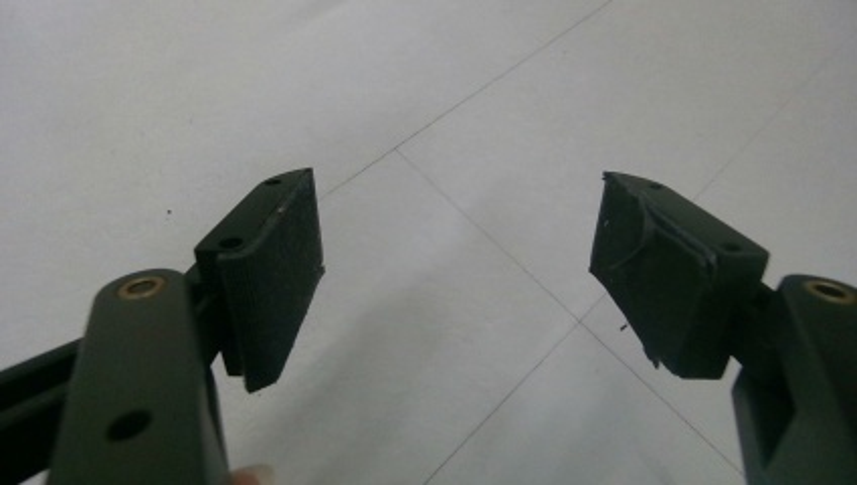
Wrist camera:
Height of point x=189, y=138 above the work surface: 0 inches
